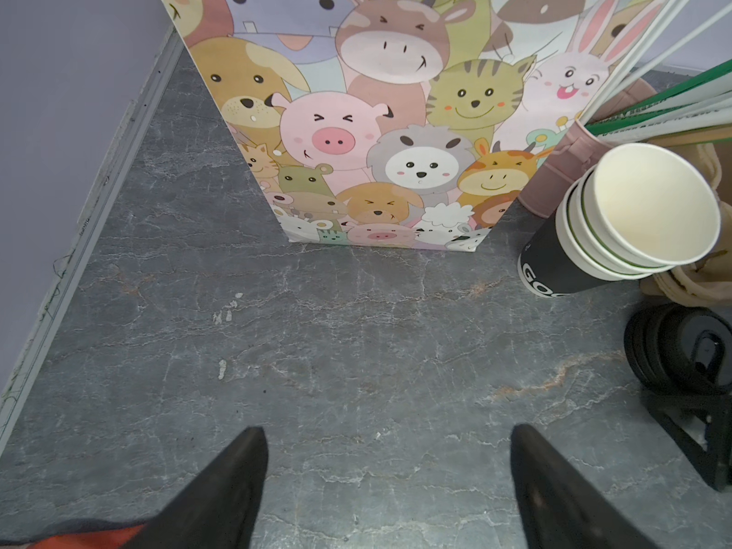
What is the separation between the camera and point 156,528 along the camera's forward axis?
0.062 metres

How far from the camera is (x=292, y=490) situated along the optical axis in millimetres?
278

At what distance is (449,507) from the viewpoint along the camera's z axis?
0.273m

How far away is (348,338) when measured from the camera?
317 mm

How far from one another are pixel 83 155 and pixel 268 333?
12.66 inches

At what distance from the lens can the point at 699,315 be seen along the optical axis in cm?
27.9

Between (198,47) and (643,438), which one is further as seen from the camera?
(643,438)

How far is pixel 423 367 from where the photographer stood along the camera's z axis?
1.012ft

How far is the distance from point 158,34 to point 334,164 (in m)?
0.464

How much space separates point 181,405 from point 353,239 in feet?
0.720

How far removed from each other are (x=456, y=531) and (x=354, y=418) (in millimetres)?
125

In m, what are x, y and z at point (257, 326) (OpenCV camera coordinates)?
(-0.109, 0.050, 0.321)

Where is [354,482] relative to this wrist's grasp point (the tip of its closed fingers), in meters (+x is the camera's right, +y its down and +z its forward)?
(-0.014, 0.125, 0.185)

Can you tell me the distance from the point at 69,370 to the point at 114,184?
193mm

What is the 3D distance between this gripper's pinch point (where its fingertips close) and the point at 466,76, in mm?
165

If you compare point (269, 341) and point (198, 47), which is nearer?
point (198, 47)

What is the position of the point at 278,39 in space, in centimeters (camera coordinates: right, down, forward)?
(-4.0, -10.2, 14.4)

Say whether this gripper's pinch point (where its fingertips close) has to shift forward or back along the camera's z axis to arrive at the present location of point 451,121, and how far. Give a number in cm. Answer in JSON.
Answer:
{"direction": "forward", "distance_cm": 8.6}

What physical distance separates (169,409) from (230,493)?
0.905ft

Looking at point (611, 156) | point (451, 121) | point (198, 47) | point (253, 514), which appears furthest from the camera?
point (611, 156)

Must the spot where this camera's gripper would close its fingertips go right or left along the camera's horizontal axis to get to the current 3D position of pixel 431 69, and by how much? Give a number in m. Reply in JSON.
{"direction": "right", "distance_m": 0.029}

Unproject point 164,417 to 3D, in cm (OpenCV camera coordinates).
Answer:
(-18.5, 12.3, 29.7)

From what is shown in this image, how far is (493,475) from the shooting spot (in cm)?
28.0

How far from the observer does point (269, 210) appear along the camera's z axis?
0.361 metres

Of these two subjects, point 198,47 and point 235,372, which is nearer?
point 198,47

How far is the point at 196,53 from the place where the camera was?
0.152m

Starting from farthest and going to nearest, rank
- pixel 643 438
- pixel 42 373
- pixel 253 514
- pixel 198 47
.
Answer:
pixel 42 373 > pixel 643 438 > pixel 198 47 > pixel 253 514
